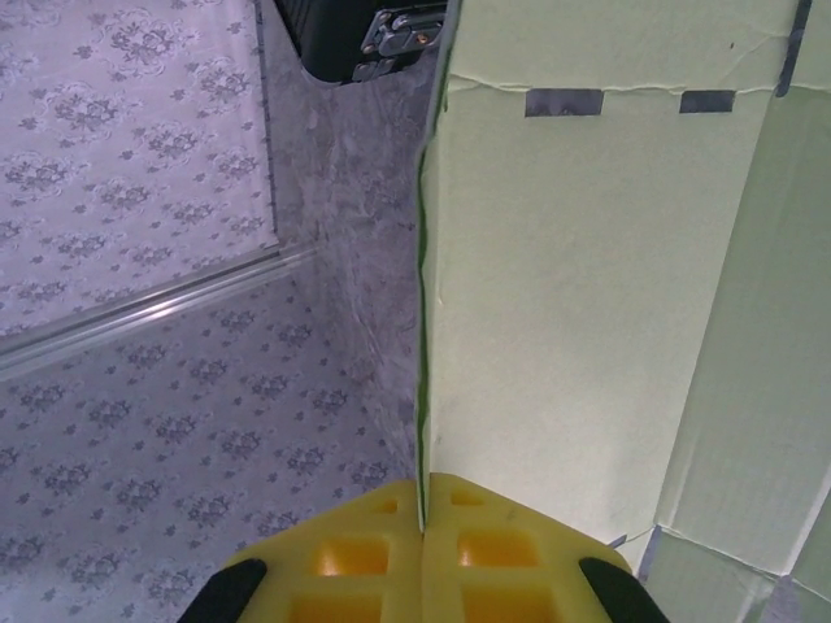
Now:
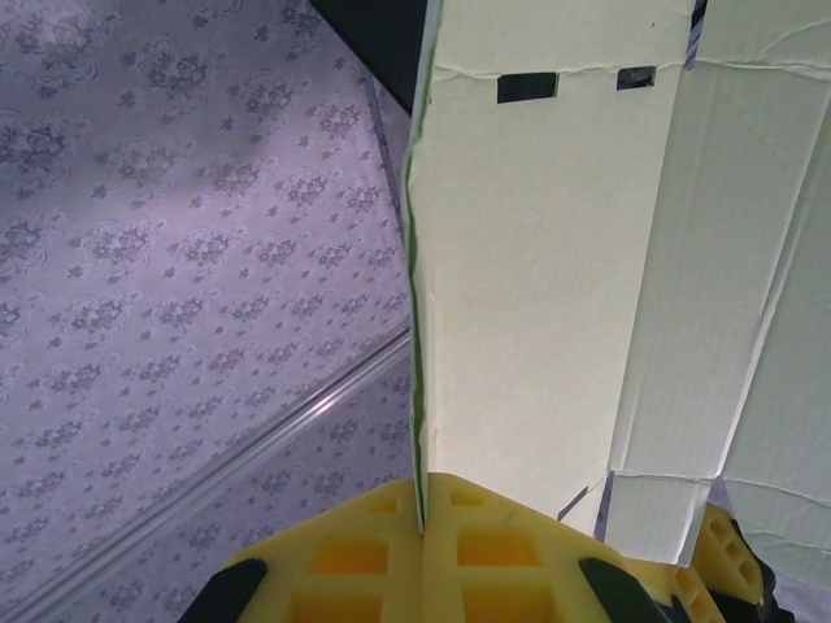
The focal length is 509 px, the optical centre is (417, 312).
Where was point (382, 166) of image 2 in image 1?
[256, 52]
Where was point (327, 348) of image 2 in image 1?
[149, 256]
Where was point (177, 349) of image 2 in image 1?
out of view
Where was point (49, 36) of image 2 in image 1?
out of view
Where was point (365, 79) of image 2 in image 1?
out of view
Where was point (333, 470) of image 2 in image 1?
[119, 398]
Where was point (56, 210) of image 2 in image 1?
out of view
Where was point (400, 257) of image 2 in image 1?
[262, 174]
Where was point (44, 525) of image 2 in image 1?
out of view
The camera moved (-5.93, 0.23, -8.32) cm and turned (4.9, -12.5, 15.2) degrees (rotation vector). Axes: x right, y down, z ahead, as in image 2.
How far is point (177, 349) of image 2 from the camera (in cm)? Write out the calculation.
In image 1: out of view, so can't triangulate
Depth ≈ 62.0 cm
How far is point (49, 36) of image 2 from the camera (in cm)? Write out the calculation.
In image 1: out of view, so can't triangulate
Depth ≈ 36.5 cm
